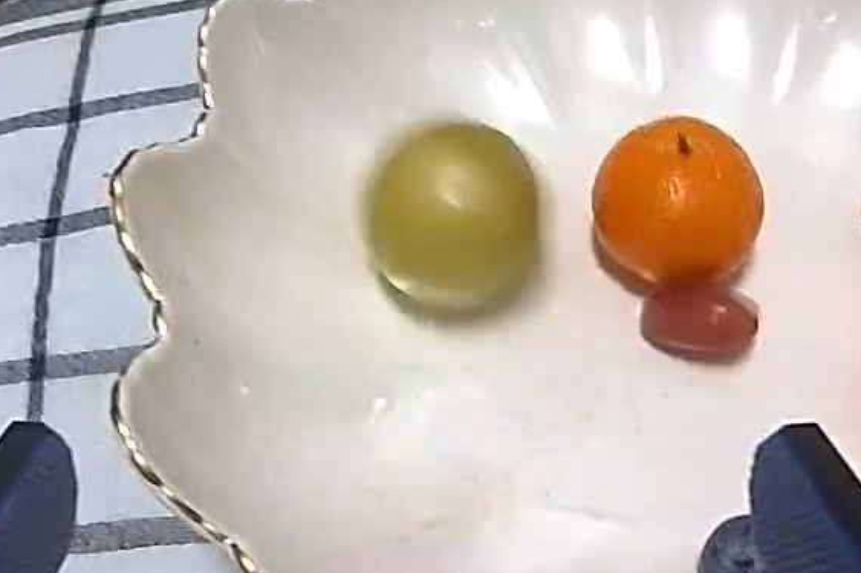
Operator: After a 90-degree clockwise rotation of the image, is the red oblong fruit near (702, 321) positioned above or below the blurred green fruit near (454, 219)?
Robot: Below
Operator: To reach the blurred green fruit near (454, 219) starting at the red oblong fruit near (702, 321), which would be the wrong way to move in the image, left or right?
Robot: Right
